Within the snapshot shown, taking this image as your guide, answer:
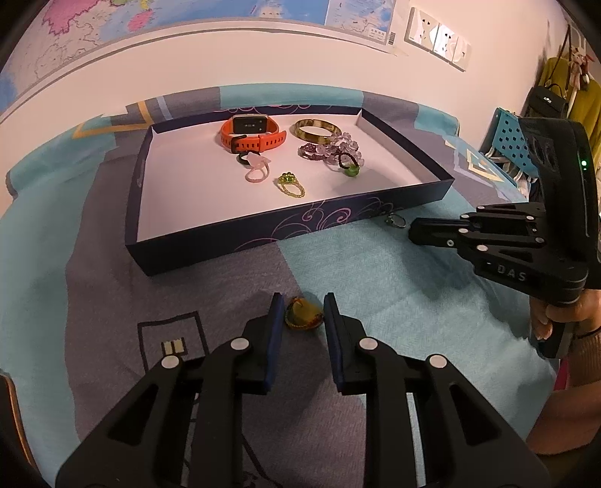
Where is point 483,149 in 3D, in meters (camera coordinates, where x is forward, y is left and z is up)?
(0.659, -0.732, 0.373)

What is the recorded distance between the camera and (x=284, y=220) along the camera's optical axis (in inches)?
5.60

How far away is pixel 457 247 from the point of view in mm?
137

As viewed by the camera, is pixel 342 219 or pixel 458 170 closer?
pixel 342 219

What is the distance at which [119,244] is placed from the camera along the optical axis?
5.17 inches

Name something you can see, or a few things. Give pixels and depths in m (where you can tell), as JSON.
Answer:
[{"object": "bangle", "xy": [317, 131]}, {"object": "amber pendant", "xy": [303, 314], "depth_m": 0.119}, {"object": "yellow ring", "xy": [289, 184]}, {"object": "green ring", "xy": [352, 171]}, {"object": "small silver ring", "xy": [394, 220]}, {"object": "tray", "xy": [210, 244], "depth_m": 0.130}]

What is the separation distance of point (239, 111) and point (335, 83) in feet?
0.67

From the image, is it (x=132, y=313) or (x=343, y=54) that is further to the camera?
(x=343, y=54)

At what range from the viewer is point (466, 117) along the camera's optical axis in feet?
1.67

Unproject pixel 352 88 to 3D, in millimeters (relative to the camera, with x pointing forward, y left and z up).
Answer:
(350, -94, 283)

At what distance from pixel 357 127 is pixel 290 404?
35.4 cm

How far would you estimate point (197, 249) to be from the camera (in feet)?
0.42

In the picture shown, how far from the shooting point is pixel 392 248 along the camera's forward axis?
0.560ft

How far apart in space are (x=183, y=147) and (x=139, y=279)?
163 mm

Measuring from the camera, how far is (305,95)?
0.32 metres

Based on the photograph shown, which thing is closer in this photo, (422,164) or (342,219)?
(342,219)

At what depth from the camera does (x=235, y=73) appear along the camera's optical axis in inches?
10.41

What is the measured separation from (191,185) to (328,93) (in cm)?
28.8
